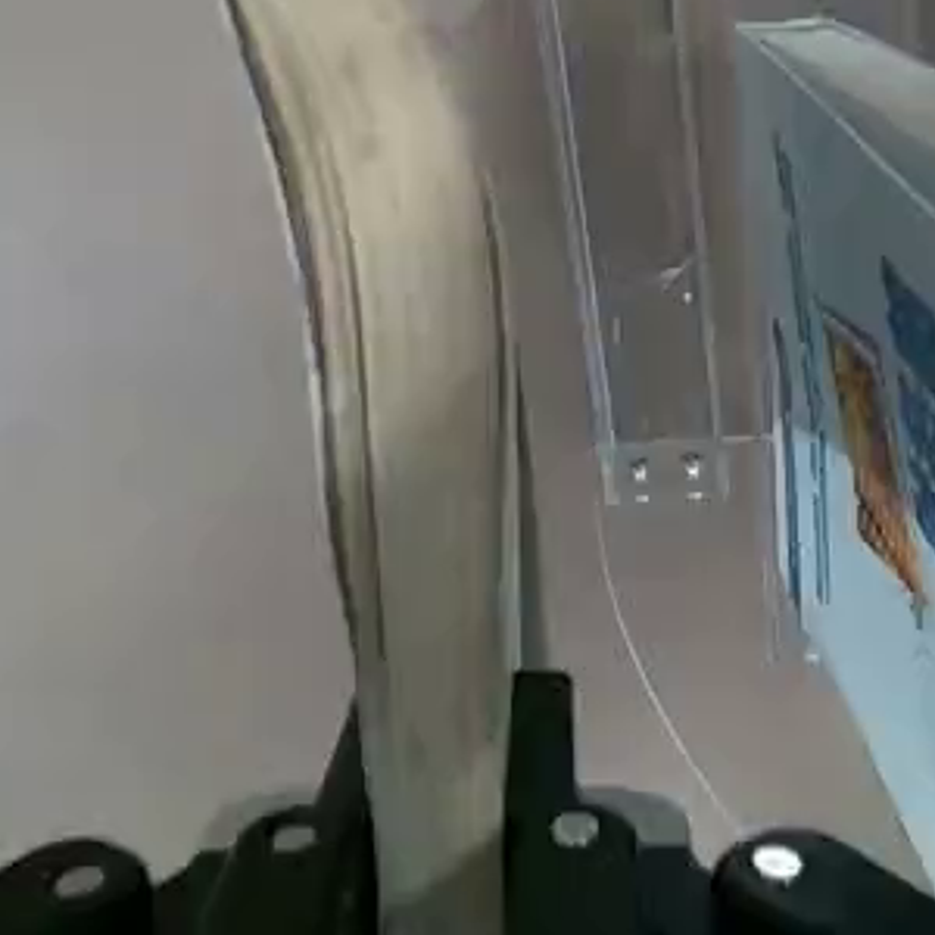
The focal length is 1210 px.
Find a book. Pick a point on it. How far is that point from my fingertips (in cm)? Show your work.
Where the fingertips would meet: pixel (474, 721), depth ≈ 15.6 cm
Book: pixel (366, 135), depth ≈ 12.1 cm
Forward = object depth - fingertip depth = 12.1 - 15.6 = -3.5 cm
Right of the fingertips ≈ -0.9 cm
Down from the fingertips ≈ -7.1 cm
Total distance = √(forward² + right² + down²) = √((-3.5)² + (-0.9)² + (-7.1)²) = 8.0 cm
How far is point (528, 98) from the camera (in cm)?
39.2
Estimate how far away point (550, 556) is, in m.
0.471
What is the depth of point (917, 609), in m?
0.236
